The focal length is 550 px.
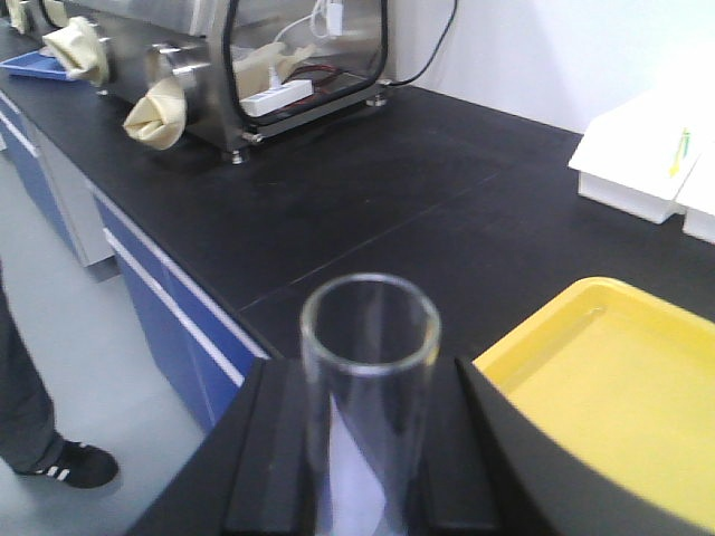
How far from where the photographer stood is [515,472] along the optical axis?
0.076 metres

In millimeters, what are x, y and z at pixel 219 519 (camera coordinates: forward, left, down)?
(72, 18, 35)

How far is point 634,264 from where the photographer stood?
722 mm

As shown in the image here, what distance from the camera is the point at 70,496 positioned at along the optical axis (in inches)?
52.12

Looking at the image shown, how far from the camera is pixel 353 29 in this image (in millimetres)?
1175

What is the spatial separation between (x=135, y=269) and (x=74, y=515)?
600 mm

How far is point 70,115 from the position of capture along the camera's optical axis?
132.7cm

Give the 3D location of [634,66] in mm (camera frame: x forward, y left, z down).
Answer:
(940, -464, -309)

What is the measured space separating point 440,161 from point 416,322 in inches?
36.74

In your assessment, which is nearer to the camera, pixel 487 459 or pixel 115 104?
pixel 487 459

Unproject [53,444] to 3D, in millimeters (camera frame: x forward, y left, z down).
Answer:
(1319, 723, 465)

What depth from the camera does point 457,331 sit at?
635 mm

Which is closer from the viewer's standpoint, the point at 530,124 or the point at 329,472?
the point at 329,472

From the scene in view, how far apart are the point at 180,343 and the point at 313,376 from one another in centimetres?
114.5

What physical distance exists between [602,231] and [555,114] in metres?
0.390

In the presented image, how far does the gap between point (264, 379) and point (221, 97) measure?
0.929 metres

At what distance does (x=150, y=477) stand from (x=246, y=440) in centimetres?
144.8

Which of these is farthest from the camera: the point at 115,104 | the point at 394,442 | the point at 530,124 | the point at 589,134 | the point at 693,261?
the point at 115,104

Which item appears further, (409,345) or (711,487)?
(711,487)

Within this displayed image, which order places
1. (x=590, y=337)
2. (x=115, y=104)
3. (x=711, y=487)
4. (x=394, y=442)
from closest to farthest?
(x=394, y=442) → (x=711, y=487) → (x=590, y=337) → (x=115, y=104)

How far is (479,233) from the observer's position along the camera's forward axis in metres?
0.802

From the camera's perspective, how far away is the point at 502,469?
81 millimetres

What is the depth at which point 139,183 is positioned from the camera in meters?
1.002
